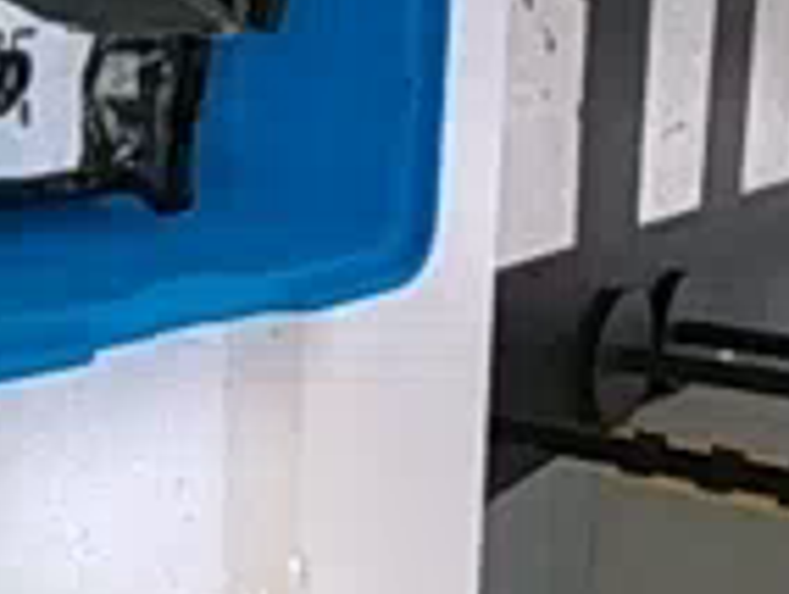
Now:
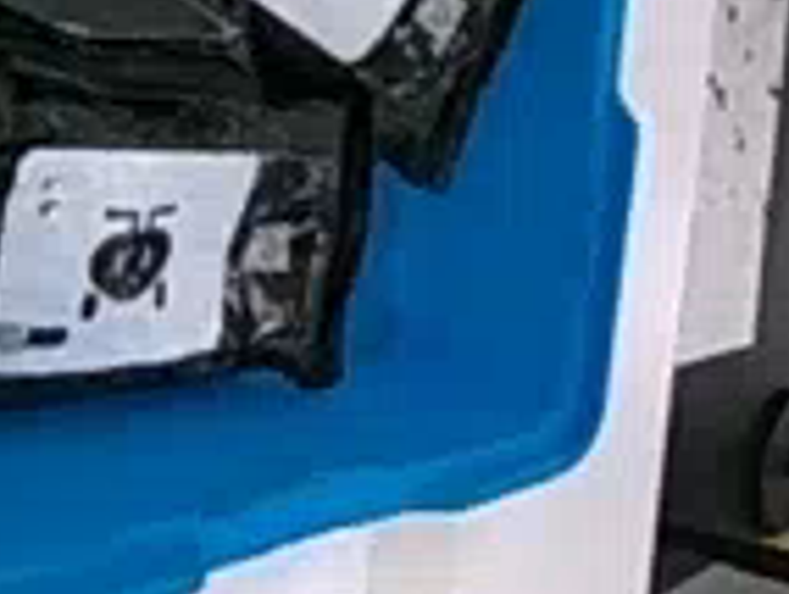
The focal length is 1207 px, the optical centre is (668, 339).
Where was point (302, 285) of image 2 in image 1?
[152, 113]
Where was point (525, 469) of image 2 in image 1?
[366, 281]
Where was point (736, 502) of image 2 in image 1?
[571, 399]
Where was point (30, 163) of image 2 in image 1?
out of view
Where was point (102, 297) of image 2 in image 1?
out of view
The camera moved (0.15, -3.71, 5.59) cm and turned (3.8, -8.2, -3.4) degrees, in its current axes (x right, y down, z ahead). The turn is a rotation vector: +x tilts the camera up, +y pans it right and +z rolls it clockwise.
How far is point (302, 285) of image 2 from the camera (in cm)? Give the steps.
Same point in image 1: (152, 113)
Lens distortion: small
With the camera's turn undone = (152, 113) rotated by (-3.8, 8.2, 3.4) degrees = (361, 180)
Parallax in y = 180 - 285 = -105 px
Pixels from centre = 180 - 339 = -159 px
Depth = (focal length × move down - pixels from centre × move ahead) / parallax = (1207 × (-3.71) - (-159) × 5.59) / (-105) = (-4477.97 - (-888.81)) / (-105) = -3589.16 / (-105) = 34.2 cm
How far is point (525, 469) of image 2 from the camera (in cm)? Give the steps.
Same point in image 1: (366, 281)
Lens distortion: small
With the camera's turn undone = (366, 281) rotated by (-3.8, 8.2, 3.4) degrees = (546, 349)
Parallax in y = 349 - 469 = -120 px
Pixels from centre = 349 - 339 = 10 px
Depth = (focal length × move down - pixels from centre × move ahead) / parallax = (1207 × (-3.71) - 10 × 5.59) / (-120) = (-4477.97 - 55.9) / (-120) = -4533.87 / (-120) = 37.8 cm
